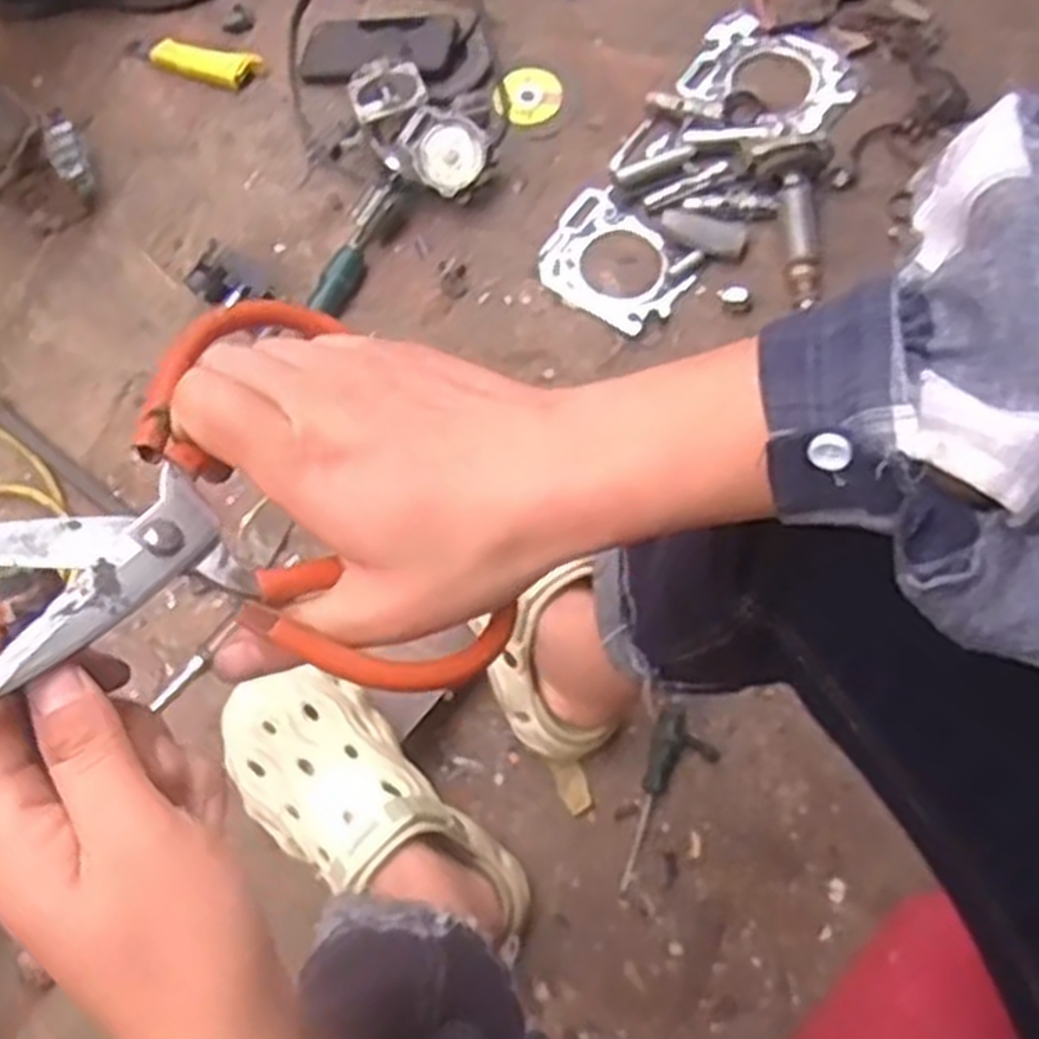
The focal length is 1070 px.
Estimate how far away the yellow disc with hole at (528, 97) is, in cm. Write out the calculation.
Endpoints: (493, 97), (564, 97)
Actual span ≈ 6.8 cm
Apparent span = 564 - 493 = 71 px
Depth = focal length × actual span / apparent span = 1070 × 6.8 / 71 = 102.5 cm
